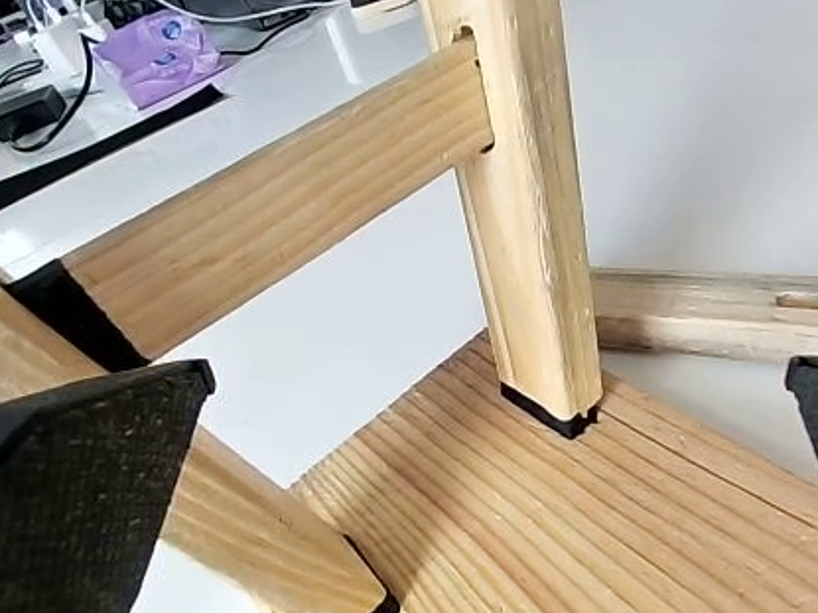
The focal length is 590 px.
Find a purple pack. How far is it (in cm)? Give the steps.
Location: (158, 54)
Endpoints: (117, 76), (204, 33)
Apparent span = √((204 - 117)² + (76 - 33)²) = 97 px
Actual span ≈ 10.9 cm
Depth = focal length × actual span / apparent span = 590 × 10.9 / 97 = 66.3 cm
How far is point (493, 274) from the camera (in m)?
0.188
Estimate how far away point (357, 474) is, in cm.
21.2
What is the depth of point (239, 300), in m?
0.131
